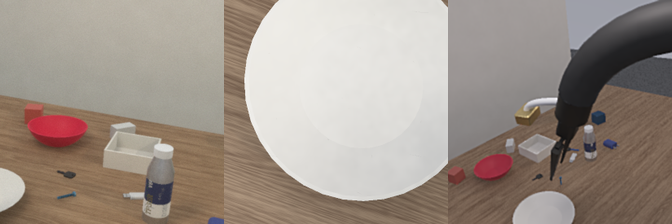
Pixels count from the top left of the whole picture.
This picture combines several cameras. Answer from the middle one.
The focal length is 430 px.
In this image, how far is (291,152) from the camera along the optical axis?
31.4 cm

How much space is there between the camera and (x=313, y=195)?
1.086 feet

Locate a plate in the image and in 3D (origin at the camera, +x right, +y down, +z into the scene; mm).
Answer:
[361,84], at (20, -21, 332)

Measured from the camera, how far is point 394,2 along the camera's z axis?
0.33m

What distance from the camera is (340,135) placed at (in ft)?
1.08

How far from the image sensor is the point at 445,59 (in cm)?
32.6

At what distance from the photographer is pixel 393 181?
314 mm
